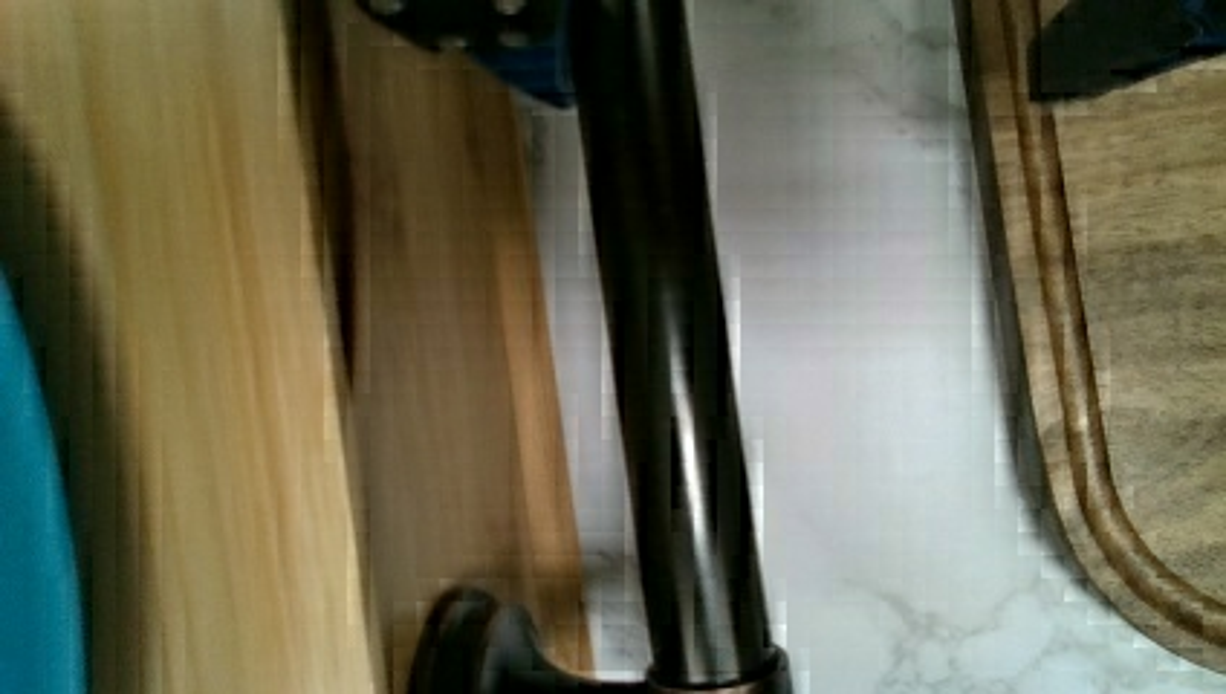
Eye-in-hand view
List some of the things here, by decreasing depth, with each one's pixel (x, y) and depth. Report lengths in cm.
- wooden cutting board: [1106, 215], 21.0 cm
- light wooden board: [458, 420], 18.0 cm
- black metal pole: [706, 614], 15.0 cm
- light wooden board: [166, 261], 12.0 cm
- blue plastic object: [41, 626], 10.2 cm

